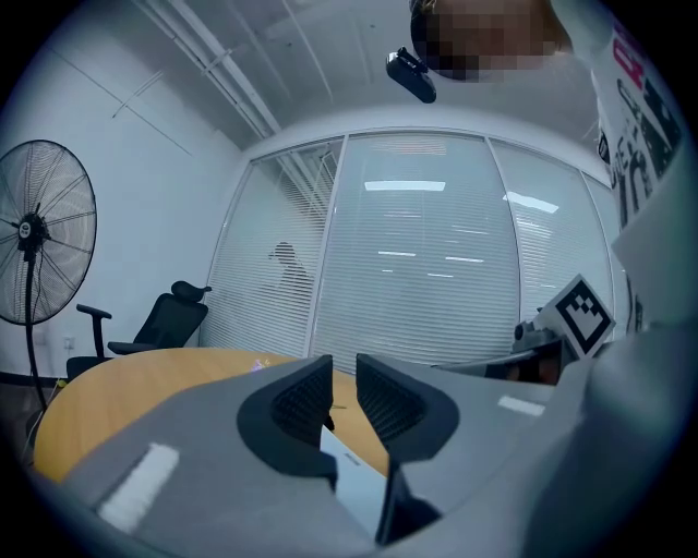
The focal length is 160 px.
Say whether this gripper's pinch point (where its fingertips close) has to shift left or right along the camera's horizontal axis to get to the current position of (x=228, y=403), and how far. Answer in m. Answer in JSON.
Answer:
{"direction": "left", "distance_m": 0.056}

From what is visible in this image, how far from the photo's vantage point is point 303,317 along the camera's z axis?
0.889 meters

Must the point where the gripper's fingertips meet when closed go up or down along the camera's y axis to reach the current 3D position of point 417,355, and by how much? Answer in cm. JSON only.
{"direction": "down", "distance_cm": 33.1}

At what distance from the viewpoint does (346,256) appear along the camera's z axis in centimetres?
91.1

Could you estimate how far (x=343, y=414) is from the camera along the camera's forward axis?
40.1cm

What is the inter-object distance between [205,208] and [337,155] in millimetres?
1276

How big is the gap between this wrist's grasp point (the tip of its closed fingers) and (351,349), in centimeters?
76.0

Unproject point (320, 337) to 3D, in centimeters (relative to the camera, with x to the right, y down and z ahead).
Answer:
(-13.4, 33.7, 85.7)

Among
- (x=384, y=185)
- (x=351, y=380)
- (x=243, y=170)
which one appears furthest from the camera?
(x=243, y=170)

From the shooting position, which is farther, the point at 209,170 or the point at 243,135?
the point at 243,135

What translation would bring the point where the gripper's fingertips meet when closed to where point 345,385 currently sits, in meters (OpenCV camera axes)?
(-0.006, 0.399, 0.493)

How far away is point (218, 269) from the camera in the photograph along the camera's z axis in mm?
1205

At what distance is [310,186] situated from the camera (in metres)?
1.098

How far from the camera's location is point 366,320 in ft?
2.652

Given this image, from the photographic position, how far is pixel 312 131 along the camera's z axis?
4.088ft

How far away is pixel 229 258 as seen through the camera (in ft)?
3.895

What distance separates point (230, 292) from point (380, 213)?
1.198 m

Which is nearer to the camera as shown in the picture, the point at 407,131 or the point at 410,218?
the point at 410,218

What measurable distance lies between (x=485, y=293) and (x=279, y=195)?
150.0 cm

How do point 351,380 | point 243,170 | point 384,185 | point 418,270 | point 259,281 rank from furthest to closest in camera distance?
1. point 243,170
2. point 259,281
3. point 384,185
4. point 418,270
5. point 351,380

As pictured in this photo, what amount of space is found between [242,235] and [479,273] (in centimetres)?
162.2

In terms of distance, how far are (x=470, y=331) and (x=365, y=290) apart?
565 millimetres

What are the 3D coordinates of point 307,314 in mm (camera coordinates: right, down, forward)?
(-209, 216, 886)

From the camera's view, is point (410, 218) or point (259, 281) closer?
point (410, 218)

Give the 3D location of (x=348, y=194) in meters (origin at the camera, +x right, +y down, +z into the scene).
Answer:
(0.025, -0.526, 0.996)

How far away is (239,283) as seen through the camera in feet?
3.585

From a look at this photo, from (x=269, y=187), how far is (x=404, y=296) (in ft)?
4.410
